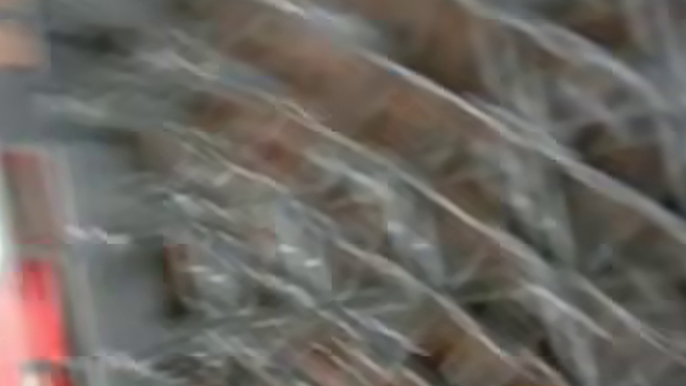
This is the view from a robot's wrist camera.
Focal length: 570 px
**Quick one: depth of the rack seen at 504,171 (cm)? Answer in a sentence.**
In this image, the depth of the rack seen at 504,171 is roughly 24.9 centimetres.

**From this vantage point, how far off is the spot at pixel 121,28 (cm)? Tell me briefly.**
The spot at pixel 121,28 sits 30.5 centimetres from the camera.

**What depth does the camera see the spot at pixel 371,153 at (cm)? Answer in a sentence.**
Along the camera's viewing axis, the spot at pixel 371,153 is 26.5 centimetres out.

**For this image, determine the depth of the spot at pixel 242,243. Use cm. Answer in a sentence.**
The depth at the spot at pixel 242,243 is 28.5 centimetres.

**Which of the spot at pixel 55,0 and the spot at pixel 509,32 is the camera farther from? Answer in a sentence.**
As for the spot at pixel 55,0 and the spot at pixel 509,32, the farther away is the spot at pixel 55,0.

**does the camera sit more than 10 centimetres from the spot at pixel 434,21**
Yes

